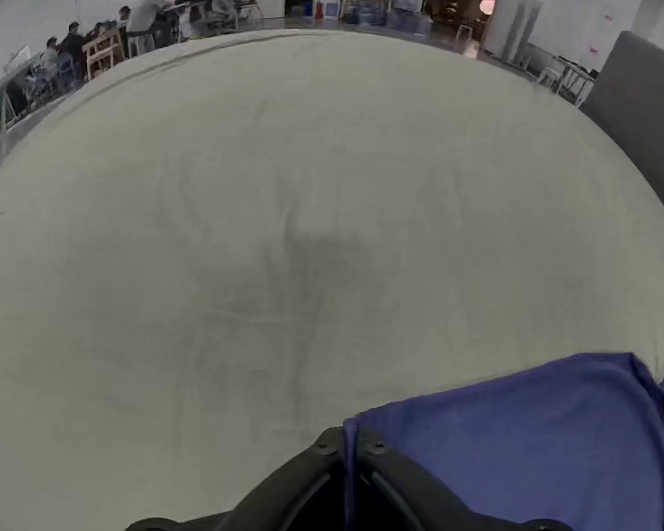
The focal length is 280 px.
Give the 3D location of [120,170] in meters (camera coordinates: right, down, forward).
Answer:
(-0.310, -0.153, 0.321)

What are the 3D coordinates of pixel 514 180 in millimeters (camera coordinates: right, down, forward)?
(265, -137, 342)

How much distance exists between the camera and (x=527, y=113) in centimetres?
46.9

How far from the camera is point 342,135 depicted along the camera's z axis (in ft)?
1.142

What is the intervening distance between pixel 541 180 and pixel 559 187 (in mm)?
46

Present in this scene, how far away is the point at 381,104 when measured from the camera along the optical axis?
38.6 centimetres

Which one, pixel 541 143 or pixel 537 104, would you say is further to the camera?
pixel 537 104

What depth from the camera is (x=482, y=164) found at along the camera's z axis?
0.346 meters

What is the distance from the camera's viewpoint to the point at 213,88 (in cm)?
38.7

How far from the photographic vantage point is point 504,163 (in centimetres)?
35.5

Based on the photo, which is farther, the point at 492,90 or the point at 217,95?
the point at 492,90

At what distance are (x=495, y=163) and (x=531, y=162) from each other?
0.098m

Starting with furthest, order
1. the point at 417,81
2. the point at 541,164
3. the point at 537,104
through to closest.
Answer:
the point at 537,104
the point at 417,81
the point at 541,164

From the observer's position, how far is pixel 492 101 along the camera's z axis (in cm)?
46.0

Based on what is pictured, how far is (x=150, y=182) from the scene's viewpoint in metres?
0.312

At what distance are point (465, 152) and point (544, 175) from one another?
0.159 metres
